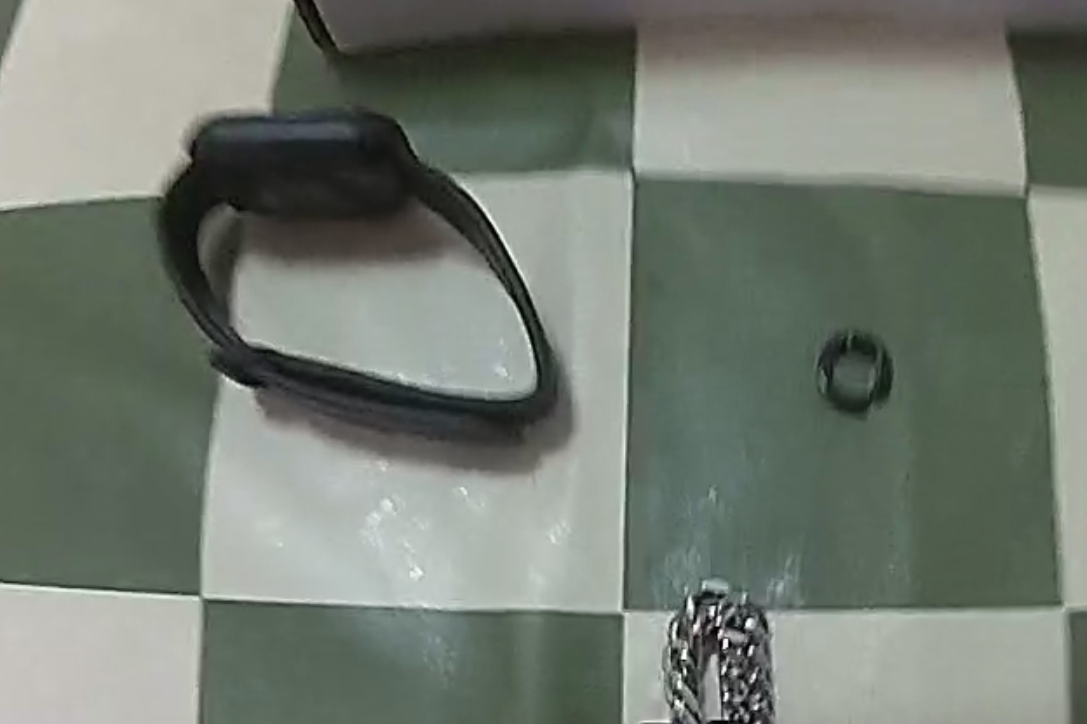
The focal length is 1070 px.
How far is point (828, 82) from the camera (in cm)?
20.1
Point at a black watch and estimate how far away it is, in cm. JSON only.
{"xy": [338, 157], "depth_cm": 16.6}
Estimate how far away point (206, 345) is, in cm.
18.7
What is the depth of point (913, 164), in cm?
19.7
